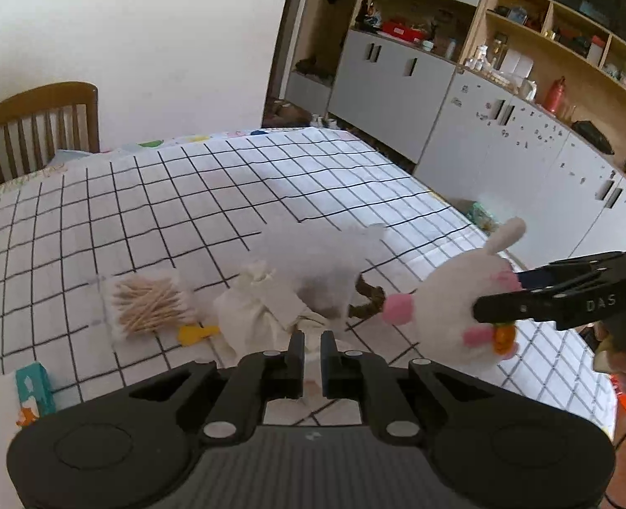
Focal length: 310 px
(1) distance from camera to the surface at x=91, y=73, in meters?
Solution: 0.695 meters
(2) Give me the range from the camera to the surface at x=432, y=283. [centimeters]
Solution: 22.6 centimeters
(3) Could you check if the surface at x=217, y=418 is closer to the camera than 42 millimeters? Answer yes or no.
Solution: No
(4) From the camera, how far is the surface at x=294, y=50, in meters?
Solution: 2.524 meters
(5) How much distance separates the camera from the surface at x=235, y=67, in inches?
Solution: 41.3 inches
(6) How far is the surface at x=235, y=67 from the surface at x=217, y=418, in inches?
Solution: 50.7 inches
